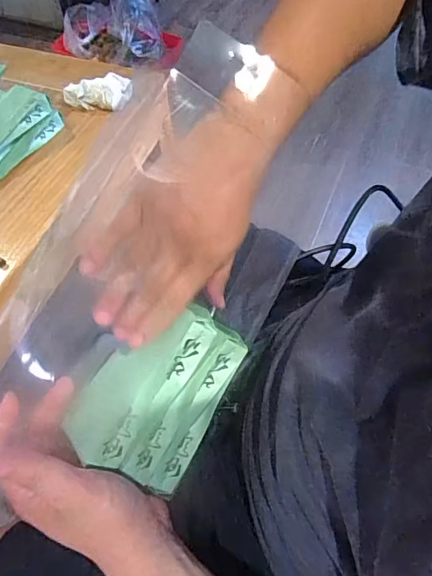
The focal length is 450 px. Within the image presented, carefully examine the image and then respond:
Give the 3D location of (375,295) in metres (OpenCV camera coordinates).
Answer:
(0.120, 0.005, 0.342)

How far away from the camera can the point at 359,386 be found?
30.9 centimetres

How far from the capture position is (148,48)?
5.940 feet

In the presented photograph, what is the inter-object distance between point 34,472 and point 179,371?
0.372ft

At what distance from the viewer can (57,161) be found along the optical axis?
61.2cm

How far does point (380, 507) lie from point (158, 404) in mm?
159

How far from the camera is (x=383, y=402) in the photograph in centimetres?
28.0

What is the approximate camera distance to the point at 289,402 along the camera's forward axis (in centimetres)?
34.3

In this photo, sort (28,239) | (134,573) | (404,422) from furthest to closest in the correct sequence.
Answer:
1. (28,239)
2. (134,573)
3. (404,422)

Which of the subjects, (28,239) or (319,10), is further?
(28,239)

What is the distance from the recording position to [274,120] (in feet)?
1.054

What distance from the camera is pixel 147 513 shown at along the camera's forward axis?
316 mm

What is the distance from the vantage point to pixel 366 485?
270 mm

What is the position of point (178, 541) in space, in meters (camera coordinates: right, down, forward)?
(-0.027, 0.178, 0.326)

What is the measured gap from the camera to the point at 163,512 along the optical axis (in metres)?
0.338

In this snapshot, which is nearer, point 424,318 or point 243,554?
point 424,318

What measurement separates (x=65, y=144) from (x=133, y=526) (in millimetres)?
514

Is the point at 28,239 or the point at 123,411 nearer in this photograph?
the point at 123,411

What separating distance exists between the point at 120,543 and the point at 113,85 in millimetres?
582

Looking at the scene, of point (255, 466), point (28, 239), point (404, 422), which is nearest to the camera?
point (404, 422)

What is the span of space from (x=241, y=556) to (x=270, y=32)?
1.427 ft

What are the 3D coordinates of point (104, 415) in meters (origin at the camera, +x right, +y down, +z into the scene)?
(-0.079, 0.090, 0.324)

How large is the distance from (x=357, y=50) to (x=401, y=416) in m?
0.268
